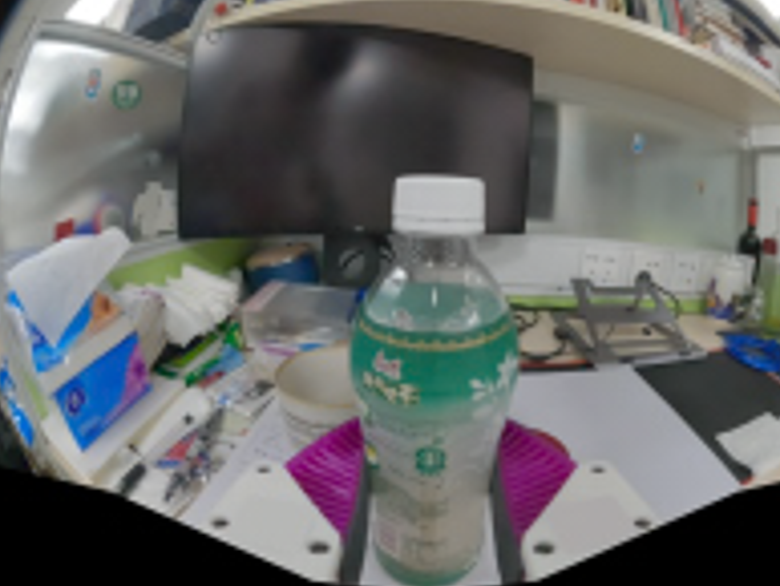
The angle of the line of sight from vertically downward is 72 degrees.
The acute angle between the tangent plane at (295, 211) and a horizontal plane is 89 degrees.
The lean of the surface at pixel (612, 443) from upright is 90 degrees.
